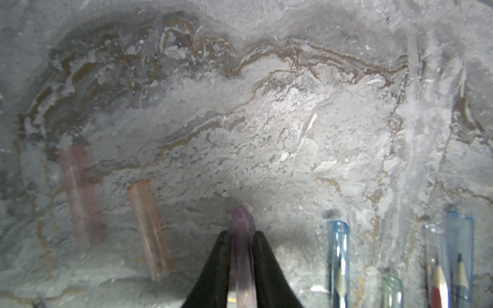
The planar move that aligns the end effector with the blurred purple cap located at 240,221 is 0.001 metres to the left and 0.010 metres up.
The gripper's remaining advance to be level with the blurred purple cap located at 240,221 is 0.005 metres.
